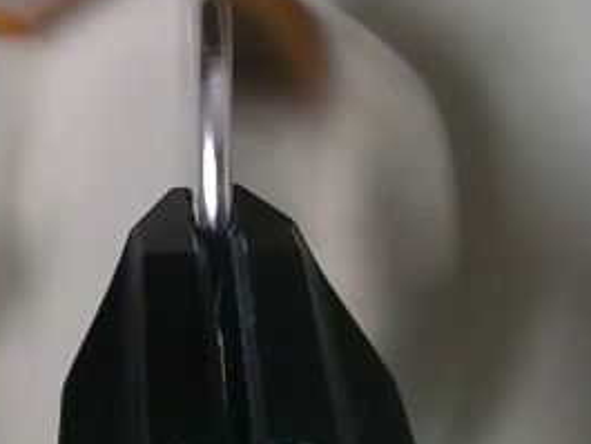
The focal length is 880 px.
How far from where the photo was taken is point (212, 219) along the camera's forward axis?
0.091 metres

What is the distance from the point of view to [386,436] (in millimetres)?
74

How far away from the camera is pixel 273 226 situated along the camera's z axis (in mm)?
90

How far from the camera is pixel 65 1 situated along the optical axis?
39.5cm

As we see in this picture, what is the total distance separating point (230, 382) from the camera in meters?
0.079

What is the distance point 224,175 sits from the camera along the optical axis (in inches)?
3.63

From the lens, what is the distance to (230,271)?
0.086 m

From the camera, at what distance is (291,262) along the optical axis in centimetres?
8.6
